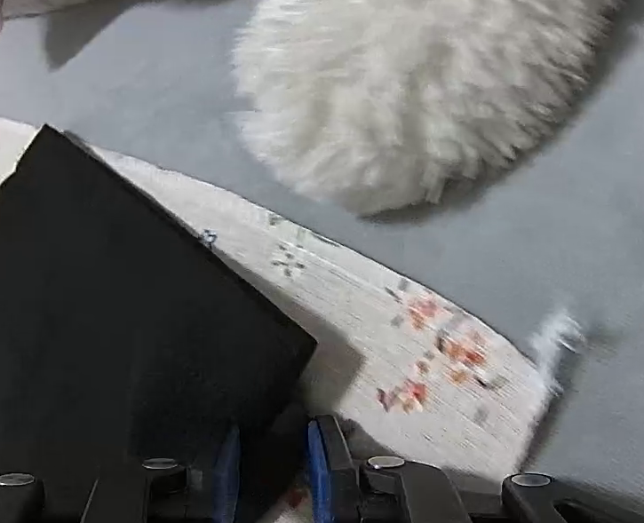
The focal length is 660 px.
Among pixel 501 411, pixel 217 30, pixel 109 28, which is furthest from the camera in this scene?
pixel 109 28

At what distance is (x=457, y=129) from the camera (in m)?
0.128

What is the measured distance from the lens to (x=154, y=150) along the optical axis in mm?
226

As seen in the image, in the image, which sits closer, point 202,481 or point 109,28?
point 202,481

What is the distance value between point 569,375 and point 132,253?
0.132 metres

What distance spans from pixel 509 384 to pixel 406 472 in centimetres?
3.8

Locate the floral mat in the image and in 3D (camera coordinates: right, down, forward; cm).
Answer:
[427,344], at (2.2, 1.7, 13.5)

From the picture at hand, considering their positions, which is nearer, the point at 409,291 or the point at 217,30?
the point at 409,291

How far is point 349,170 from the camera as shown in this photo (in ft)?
0.445

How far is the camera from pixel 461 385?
128mm

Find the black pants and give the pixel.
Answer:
(71,334)

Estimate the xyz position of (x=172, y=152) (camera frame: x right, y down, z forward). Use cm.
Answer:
(-5.0, -3.7, 21.7)

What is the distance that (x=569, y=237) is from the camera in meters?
0.125

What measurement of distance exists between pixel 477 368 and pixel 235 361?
0.056 m

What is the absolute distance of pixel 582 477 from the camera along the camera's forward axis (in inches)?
4.40

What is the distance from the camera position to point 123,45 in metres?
0.292

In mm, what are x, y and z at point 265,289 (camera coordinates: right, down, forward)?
(-14, 7, 164)

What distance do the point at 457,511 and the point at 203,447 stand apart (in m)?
0.073

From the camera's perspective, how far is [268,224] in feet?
0.562
